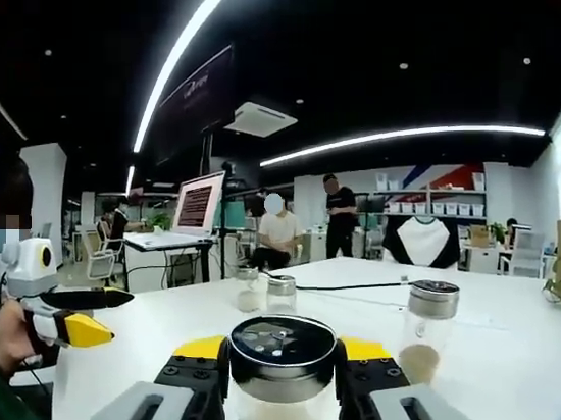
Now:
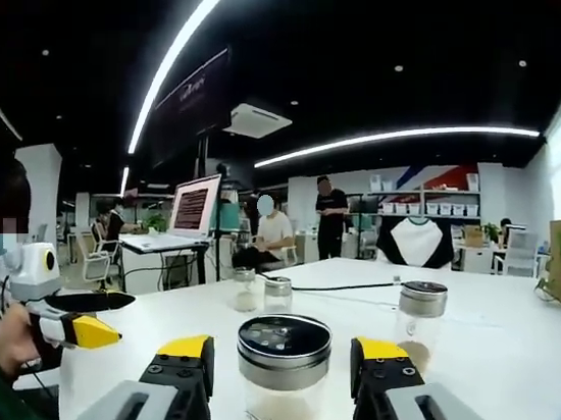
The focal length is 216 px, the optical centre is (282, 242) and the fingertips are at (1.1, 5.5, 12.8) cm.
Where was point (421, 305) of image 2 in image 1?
[433, 305]
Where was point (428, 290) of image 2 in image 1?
[439, 289]
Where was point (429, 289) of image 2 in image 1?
[439, 289]
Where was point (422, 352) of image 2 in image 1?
[432, 355]
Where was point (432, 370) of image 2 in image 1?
[441, 375]
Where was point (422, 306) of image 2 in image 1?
[434, 307]
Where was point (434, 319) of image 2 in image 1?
[444, 321]
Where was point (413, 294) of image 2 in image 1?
[424, 294]
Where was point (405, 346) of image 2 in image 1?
[413, 349]
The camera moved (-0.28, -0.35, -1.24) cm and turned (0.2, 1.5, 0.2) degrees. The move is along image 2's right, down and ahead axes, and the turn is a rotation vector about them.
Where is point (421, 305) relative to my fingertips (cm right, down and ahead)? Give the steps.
Match in image 1: (433, 305)
Lens distortion: too large to triangulate
Depth by eye ≈ 16.7 cm
Right of the camera ≈ 13.1 cm
Down from the camera ≈ 6.0 cm
From the fingertips = (right, down, depth) − fingertips = (13.1, 6.0, 16.7) − (1.1, 5.5, 12.8) = (12.0, 0.5, 3.9) cm
Would the fingertips close on that exact spot? no
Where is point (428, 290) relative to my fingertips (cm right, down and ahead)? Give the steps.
Match in image 1: (439, 289)
Lens distortion: too large to triangulate
Depth by eye ≈ 17.2 cm
Right of the camera ≈ 14.3 cm
Down from the camera ≈ 4.7 cm
From the fingertips = (right, down, depth) − fingertips = (14.3, 4.7, 17.2) − (1.1, 5.5, 12.8) = (13.2, -0.8, 4.4) cm
Would the fingertips close on that exact spot? no
